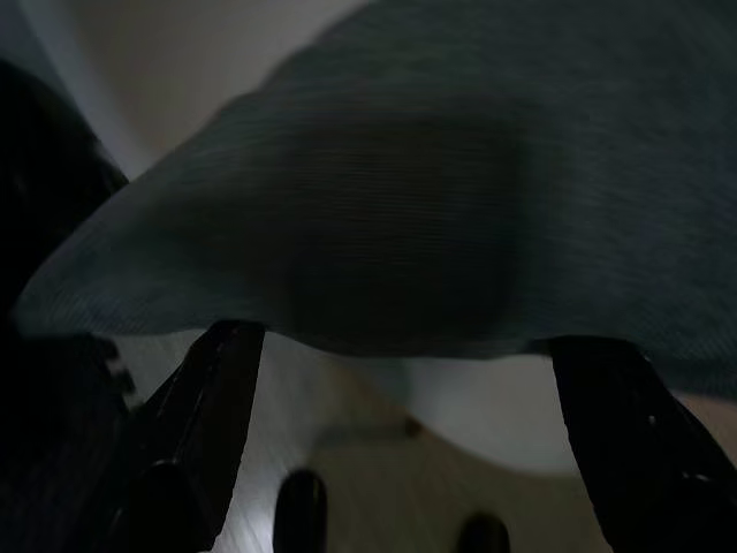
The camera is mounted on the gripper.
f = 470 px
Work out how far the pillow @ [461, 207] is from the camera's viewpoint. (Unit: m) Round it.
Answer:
~0.09m
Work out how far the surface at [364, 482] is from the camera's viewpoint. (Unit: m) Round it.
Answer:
~0.65m
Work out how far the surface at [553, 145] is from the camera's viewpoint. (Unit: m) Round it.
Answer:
~0.08m
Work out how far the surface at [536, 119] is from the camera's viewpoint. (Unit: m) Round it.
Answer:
~0.09m
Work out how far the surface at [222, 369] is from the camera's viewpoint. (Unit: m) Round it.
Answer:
~0.08m
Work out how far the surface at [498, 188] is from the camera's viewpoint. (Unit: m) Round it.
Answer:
~0.08m
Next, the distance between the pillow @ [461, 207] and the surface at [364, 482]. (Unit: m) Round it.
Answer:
~0.64m
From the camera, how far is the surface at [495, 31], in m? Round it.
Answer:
~0.10m
